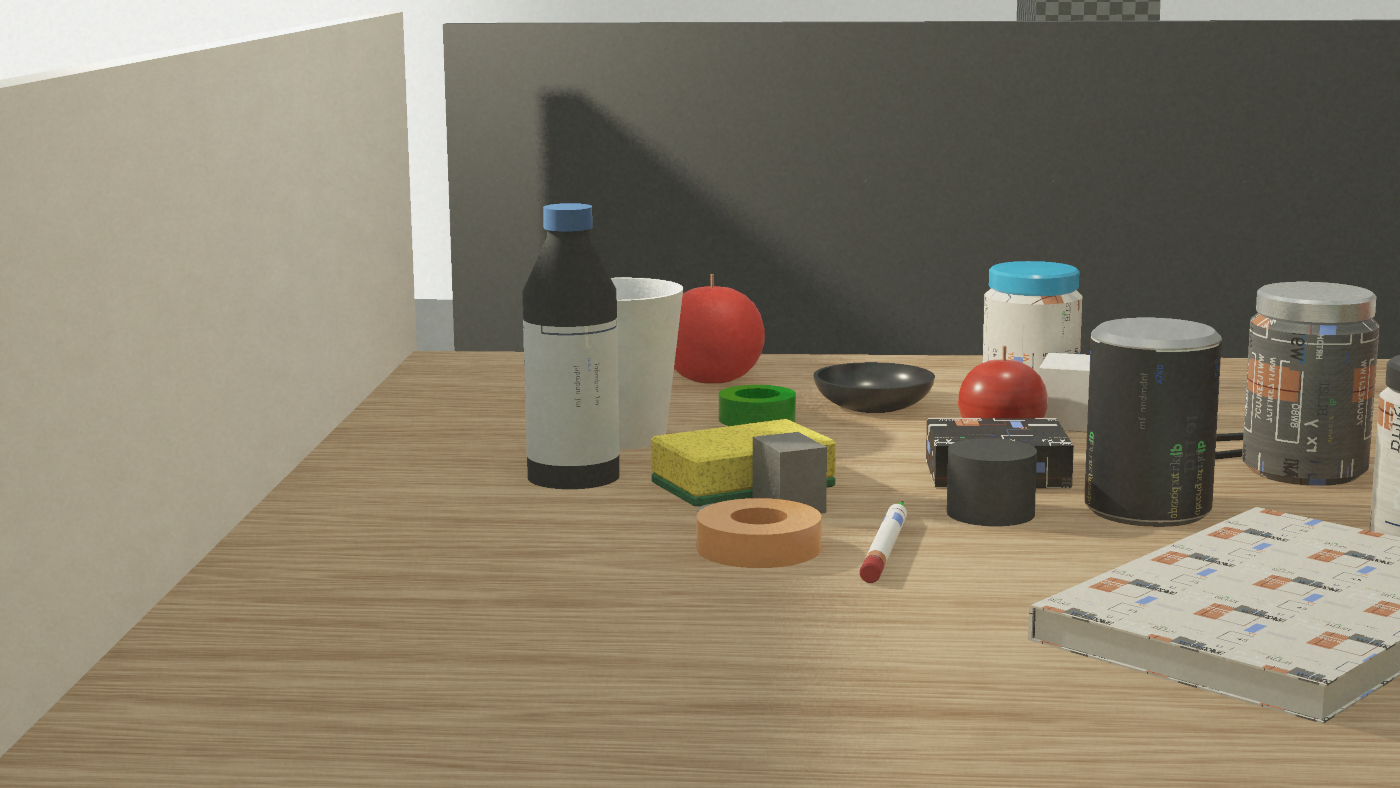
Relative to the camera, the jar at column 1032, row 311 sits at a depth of 1.4 m.
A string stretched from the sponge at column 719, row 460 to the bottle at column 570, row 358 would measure 0.1 m.
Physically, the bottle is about 0.2 m in length.
